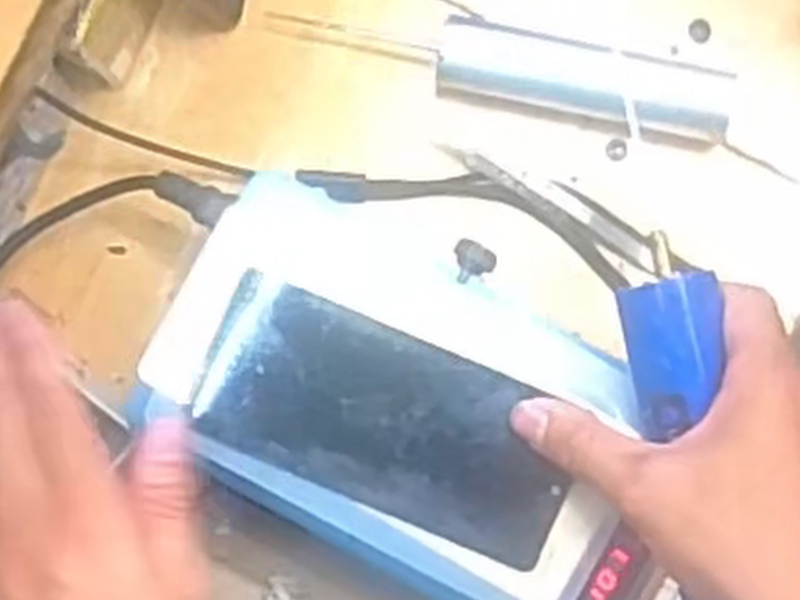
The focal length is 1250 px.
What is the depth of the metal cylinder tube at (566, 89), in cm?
61.2
